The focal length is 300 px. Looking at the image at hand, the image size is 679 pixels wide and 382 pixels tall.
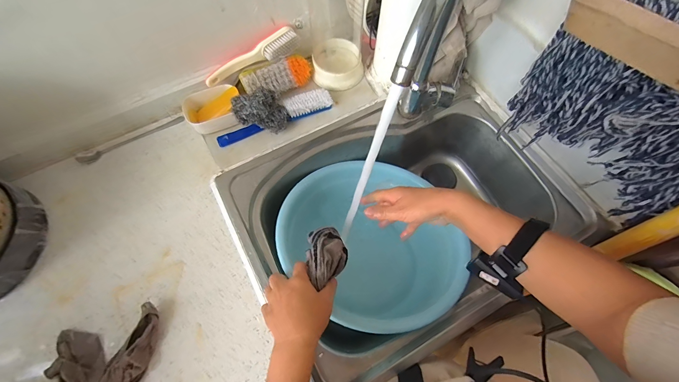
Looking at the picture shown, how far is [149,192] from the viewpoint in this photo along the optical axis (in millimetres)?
536

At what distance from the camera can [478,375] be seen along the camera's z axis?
351 millimetres

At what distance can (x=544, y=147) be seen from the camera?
55.3cm

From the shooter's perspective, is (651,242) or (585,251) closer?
(585,251)

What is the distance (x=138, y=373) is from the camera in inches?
16.44

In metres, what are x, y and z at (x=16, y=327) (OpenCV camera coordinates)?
(-0.489, 0.207, 0.454)

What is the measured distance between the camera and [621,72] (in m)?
0.346

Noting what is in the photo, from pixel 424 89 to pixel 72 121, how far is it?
2.062ft

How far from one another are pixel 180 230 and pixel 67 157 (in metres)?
0.270

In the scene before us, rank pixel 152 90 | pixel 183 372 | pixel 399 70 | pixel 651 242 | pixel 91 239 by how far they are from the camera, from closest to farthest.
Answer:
1. pixel 399 70
2. pixel 651 242
3. pixel 183 372
4. pixel 91 239
5. pixel 152 90

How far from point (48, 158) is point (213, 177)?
29.6cm

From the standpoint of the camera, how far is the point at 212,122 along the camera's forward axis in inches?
21.91

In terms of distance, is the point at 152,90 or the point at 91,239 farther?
the point at 152,90

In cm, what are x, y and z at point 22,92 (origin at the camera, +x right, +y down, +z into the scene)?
(-49.2, -15.3, 46.4)

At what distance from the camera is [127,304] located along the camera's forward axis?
467 mm

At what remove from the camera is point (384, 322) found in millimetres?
542

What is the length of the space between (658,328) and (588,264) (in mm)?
79

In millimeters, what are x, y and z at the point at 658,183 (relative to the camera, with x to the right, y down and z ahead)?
(367, -8, 344)

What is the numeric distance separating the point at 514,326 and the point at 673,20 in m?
0.696

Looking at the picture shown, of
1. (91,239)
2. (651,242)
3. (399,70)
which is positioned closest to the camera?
(399,70)

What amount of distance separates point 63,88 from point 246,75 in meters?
0.291

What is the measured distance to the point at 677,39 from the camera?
10.20 inches

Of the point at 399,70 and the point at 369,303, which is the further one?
the point at 369,303
